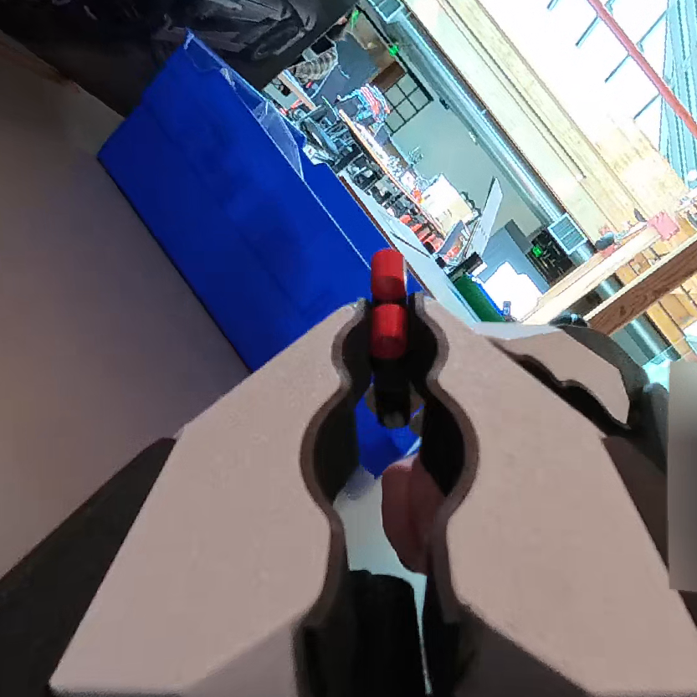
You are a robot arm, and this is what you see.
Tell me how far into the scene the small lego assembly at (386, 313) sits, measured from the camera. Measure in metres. It's 0.134 metres away.
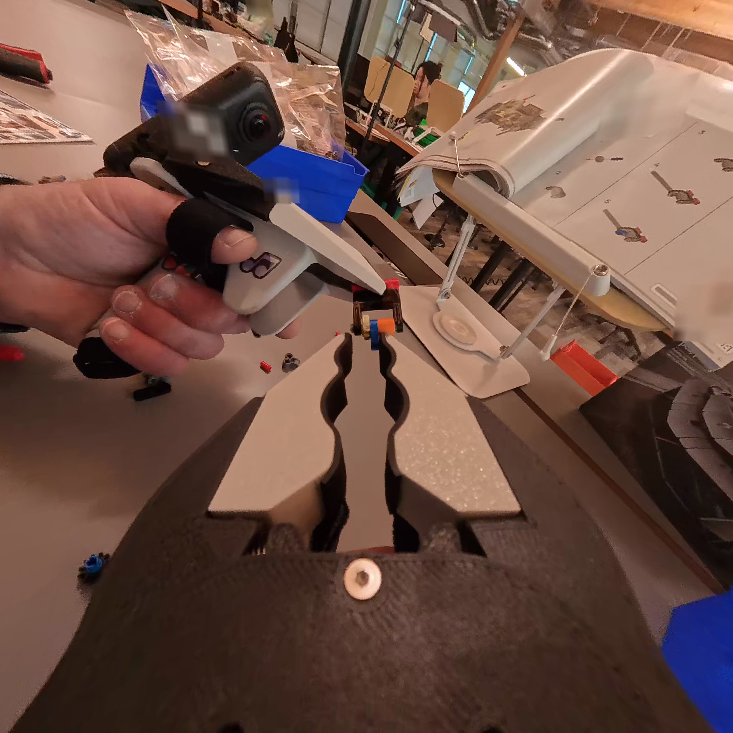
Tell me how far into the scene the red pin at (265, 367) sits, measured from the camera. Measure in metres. It's 0.280 metres away.
